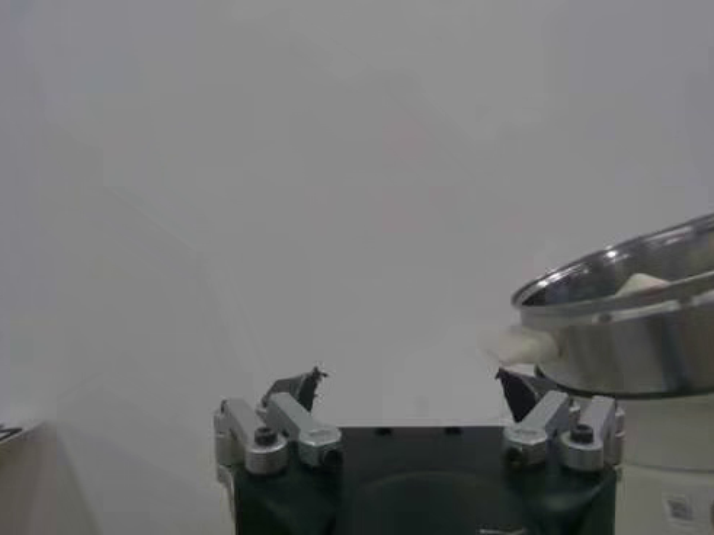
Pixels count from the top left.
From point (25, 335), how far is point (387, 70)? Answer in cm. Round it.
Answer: approximately 65 cm
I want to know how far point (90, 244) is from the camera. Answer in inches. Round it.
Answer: approximately 28 in
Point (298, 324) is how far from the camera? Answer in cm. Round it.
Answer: approximately 72 cm
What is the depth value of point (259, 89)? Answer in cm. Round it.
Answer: approximately 70 cm
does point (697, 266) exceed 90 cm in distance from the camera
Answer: no
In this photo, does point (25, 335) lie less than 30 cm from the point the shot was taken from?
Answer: no
